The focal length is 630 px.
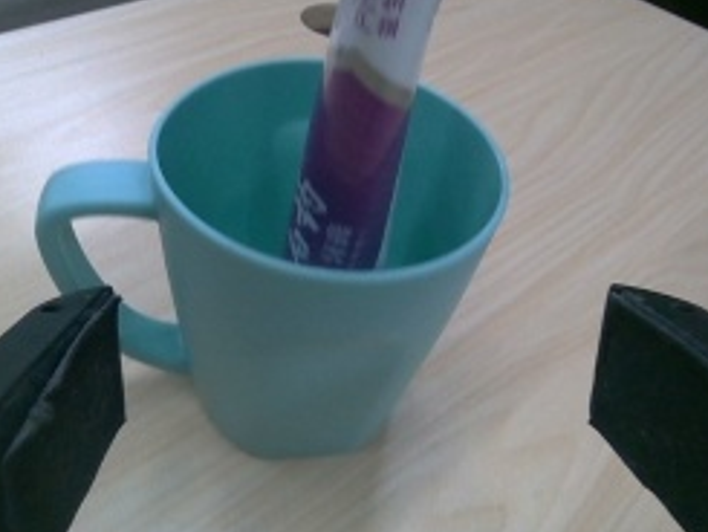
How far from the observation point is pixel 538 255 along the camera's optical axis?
0.970ft

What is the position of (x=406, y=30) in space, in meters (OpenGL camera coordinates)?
(0.008, 0.037, -0.101)

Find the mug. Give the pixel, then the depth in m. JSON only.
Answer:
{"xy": [327, 325], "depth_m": 0.139}

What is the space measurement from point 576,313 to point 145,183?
19.6cm

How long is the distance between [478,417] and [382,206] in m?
0.121

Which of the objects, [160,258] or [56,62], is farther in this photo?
[56,62]

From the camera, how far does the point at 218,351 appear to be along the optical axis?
0.161m

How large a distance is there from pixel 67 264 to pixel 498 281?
18.4 cm

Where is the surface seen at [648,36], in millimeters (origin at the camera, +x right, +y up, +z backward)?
(217, 170, -488)

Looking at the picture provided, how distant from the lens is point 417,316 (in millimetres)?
147

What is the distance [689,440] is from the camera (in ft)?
0.262

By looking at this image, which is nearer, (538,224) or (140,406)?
(140,406)

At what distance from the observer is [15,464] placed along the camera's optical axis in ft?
0.203

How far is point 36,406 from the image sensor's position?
0.068 meters

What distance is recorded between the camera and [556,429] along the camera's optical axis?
23.2 centimetres

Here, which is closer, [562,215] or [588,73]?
[562,215]

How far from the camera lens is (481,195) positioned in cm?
16.7

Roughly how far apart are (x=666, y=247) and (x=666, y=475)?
260 mm
